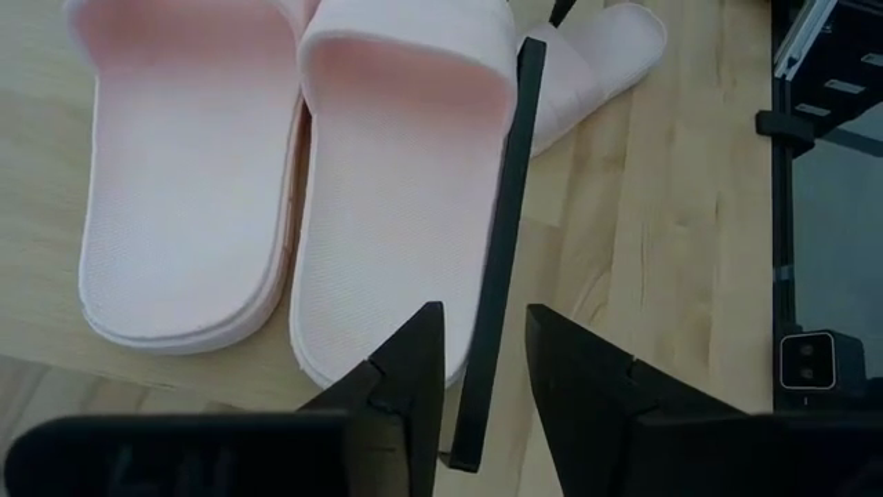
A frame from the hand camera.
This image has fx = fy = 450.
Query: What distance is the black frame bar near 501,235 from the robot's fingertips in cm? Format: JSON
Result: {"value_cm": 7.9}
